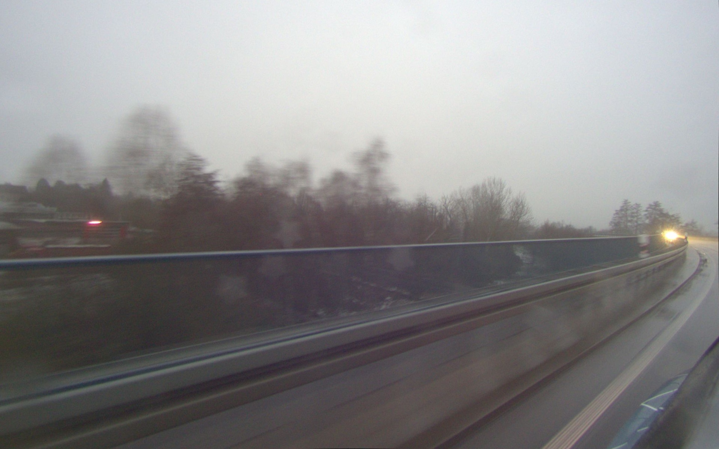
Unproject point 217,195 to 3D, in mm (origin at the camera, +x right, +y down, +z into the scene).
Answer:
(-13629, -2381, 36887)

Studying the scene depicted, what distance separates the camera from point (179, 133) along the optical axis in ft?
78.1

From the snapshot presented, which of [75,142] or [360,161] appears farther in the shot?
[75,142]

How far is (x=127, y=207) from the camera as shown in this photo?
21.4m

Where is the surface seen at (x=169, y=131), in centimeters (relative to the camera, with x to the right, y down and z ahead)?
(-1131, -521, 2273)

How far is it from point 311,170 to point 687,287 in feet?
70.0

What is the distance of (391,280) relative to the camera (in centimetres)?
2381

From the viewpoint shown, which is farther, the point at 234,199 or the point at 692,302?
the point at 234,199

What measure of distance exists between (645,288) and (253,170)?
31235 millimetres

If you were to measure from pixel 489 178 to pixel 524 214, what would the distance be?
45.3 ft

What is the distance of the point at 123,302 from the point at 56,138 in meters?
12.0

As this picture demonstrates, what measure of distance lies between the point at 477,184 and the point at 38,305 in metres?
68.2

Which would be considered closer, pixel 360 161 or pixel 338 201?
pixel 360 161

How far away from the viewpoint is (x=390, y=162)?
25372mm

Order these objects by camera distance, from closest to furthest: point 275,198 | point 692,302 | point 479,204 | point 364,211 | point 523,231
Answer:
point 692,302, point 364,211, point 275,198, point 479,204, point 523,231

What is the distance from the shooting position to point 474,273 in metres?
5.89

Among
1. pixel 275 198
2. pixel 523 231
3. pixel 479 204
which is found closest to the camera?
pixel 275 198

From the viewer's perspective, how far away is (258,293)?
1105 inches

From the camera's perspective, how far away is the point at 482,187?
7166 centimetres

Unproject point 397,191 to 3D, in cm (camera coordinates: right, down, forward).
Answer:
(302, -194, 2591)

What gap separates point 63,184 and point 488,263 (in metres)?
30.3

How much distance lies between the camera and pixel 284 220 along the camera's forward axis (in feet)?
96.6

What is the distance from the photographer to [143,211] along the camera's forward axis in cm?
2148
